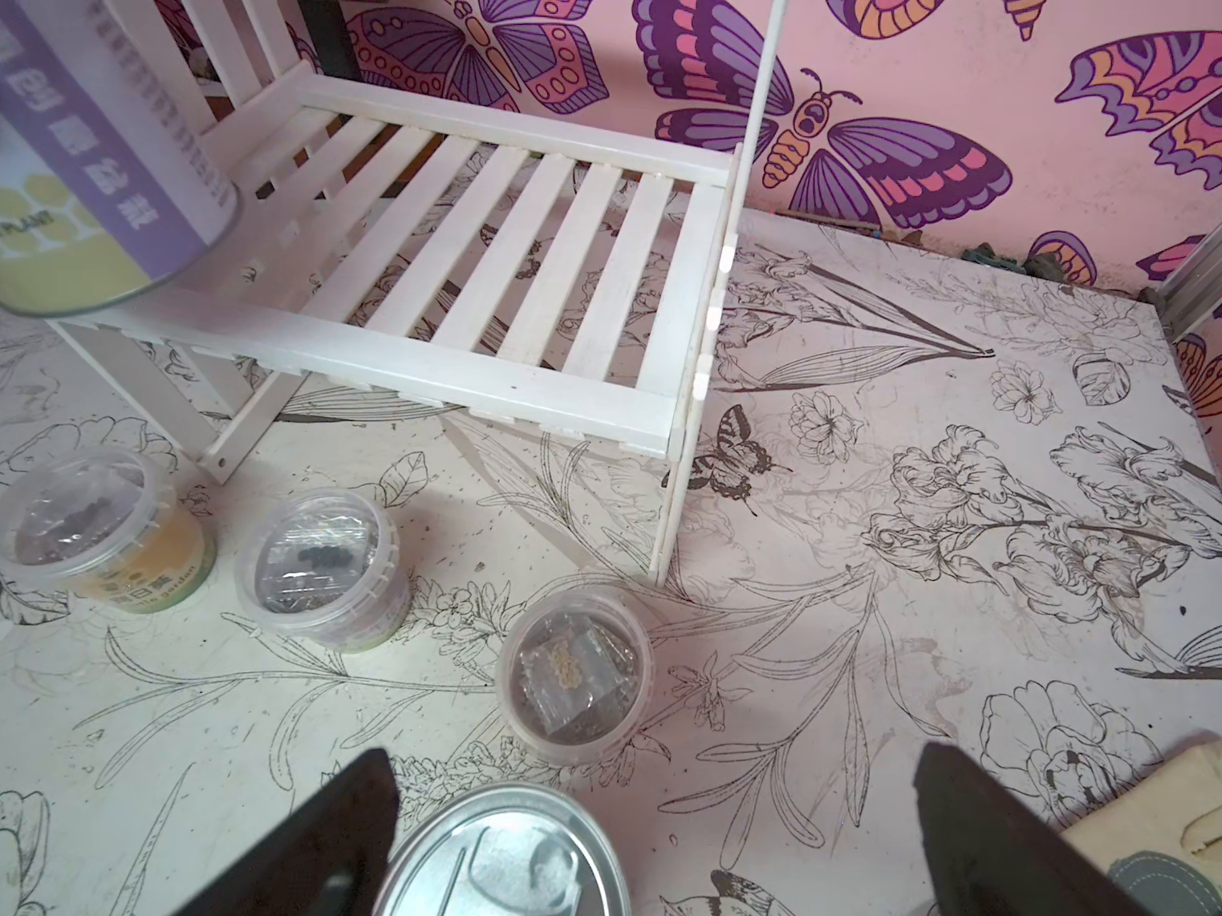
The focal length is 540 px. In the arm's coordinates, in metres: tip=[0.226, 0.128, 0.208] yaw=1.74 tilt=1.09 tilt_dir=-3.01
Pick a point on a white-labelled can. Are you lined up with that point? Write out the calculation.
White-labelled can: at (70, 150)
Going straight down, the gripper lands at: (634, 850)
Error right in the image ≈ -0.152 m
Error up in the image ≈ 0.125 m
Image right, in the arm's axes = (cos(yaw), sin(yaw)) = (cos(1.74), sin(1.74)) = (-0.168, 0.986)
Image up, in the arm's axes = (-sin(yaw), cos(yaw)) = (-0.986, -0.168)
Move = error right × image right + error up × image up = -0.152 × (-0.168, 0.986) + 0.125 × (-0.986, -0.168) = (-0.098, -0.171) m
Goal = tip + move = (0.226, 0.128) + (-0.098, -0.171) = (0.128, -0.043) m
Length of the move = √((-0.098)² + (-0.171)²) = 0.197 m
Lined up (within 0.02 m)? 0.197 ≥ 0.02, so no
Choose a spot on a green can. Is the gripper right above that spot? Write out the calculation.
Green can: at (498, 874)
Going straight down, the gripper lands at: (634, 850)
Error right in the image ≈ -0.041 m
Error up in the image ≈ -0.011 m
Image right, in the arm's axes = (cos(yaw), sin(yaw)) = (cos(1.74), sin(1.74)) = (-0.168, 0.986)
Image up, in the arm's axes = (-sin(yaw), cos(yaw)) = (-0.986, -0.168)
Move = error right × image right + error up × image up = -0.041 × (-0.168, 0.986) + (-0.011) × (-0.986, -0.168) = (0.018, -0.039) m
Goal = tip + move = (0.226, 0.128) + (0.018, -0.039) = (0.244, 0.089) m
Length of the move = √(0.018² + (-0.039)²) = 0.043 m
Lined up (within 0.02 m)? 0.043 ≥ 0.02, so no
